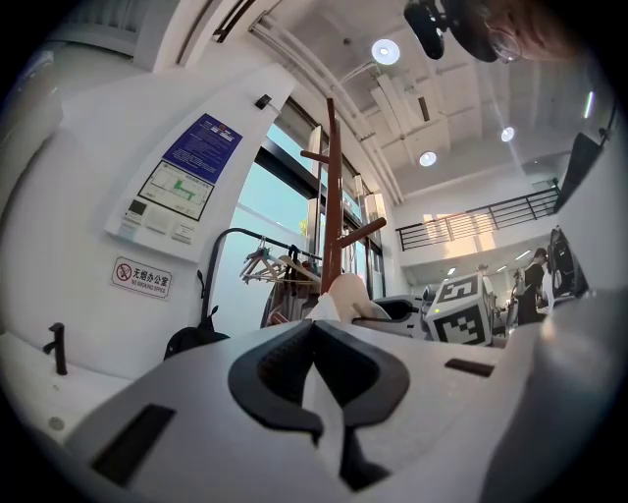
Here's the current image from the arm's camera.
depth from camera for the spot at (310, 174)
Approximately 1.774 m
what is distance of the spot at (383, 202) to the camera
Approximately 4.269 m
i need the depth for the spot at (194, 285)
Approximately 0.500 m
Is the spot at (218, 233) nearer the camera than the spot at (204, 285) is? Reply YES or NO.
NO
Say whether the spot at (215, 205) is located less than 0.49 m from the camera that shot this. Reply YES or NO.
NO
What's the camera depth reading for the spot at (377, 263)?
Approximately 3.861 m
Roughly how far is the spot at (215, 205) from the spot at (310, 174) in the actual scene?
Approximately 1.435 m
